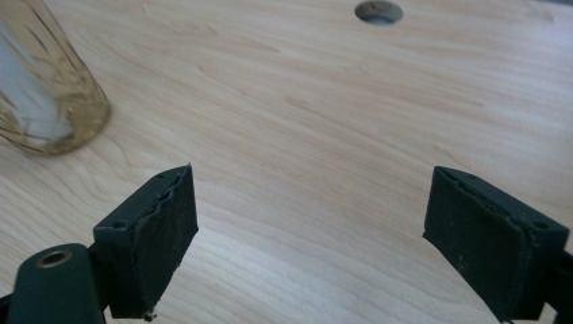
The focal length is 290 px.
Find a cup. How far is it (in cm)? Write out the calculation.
Location: (54, 104)
Opposite edges: (54, 18), (54, 153)
Size in the image = 153 - 18 = 135 px
True size ≈ 9.4 cm
Distance from the camera = focal length × true size / size in the image = 290 × 9.4 / 135 = 20.2 cm
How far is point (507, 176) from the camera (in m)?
0.19
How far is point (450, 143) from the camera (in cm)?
20.9
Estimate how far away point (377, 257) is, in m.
0.17
